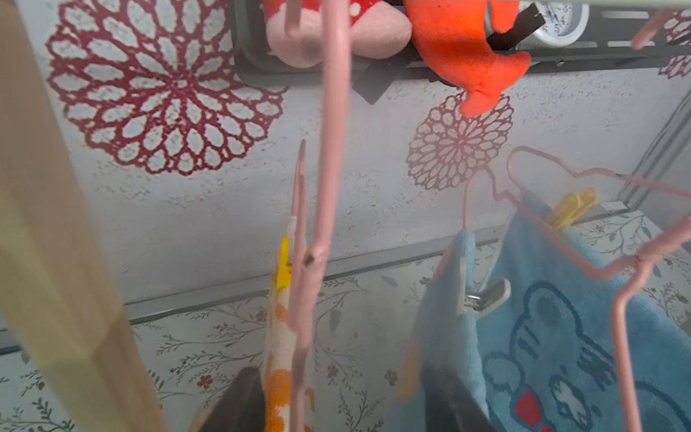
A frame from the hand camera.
Distance of pixel column 250, row 314 relative to pixel column 170, row 35 in cm?
32.3 cm
Distance of pixel column 406, row 278 relative to pixel column 166, row 360 in cm?
31.2 cm
Distance of pixel column 363, row 136 relative to pixel column 680, row 86 in cm?
57.5 cm
Work out how far pixel column 250, row 314 is from the camera's viewpoint. In cm, please.
51.4 cm
